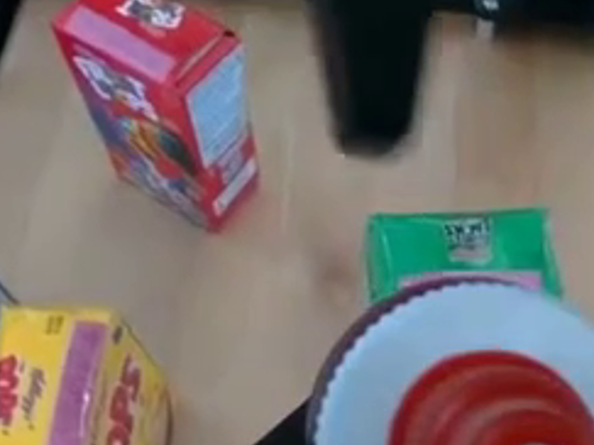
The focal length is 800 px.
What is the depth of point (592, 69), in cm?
50.3
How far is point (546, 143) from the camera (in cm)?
47.7
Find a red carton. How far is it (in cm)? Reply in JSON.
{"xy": [152, 57], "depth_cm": 33.6}
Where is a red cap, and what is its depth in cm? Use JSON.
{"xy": [495, 433], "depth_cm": 5.4}
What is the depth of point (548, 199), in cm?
46.1
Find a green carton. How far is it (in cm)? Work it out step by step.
Position in the image: (436, 243)
Edge pixels: (368, 258), (551, 251)
Span in pixels = sqrt((551 - 368)**2 + (258 - 251)**2) = 183 px
Actual span ~ 7.1 cm
Distance = focal length * actual span / span in pixels = 800 * 7.1 / 183 = 31.0 cm
